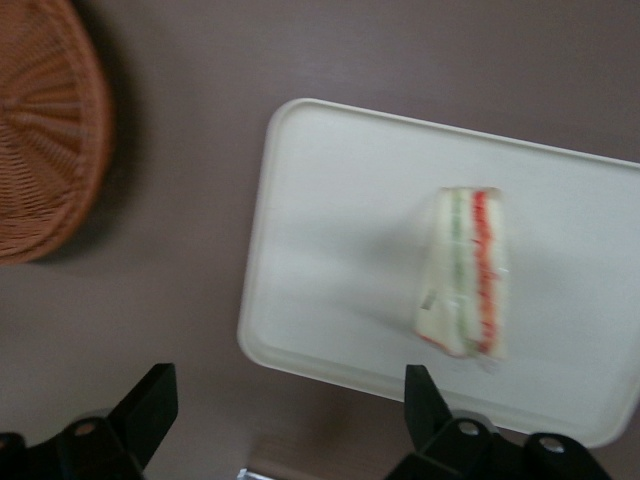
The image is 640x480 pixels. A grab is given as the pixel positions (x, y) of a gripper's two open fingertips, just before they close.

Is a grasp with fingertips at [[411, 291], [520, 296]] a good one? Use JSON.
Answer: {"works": true}

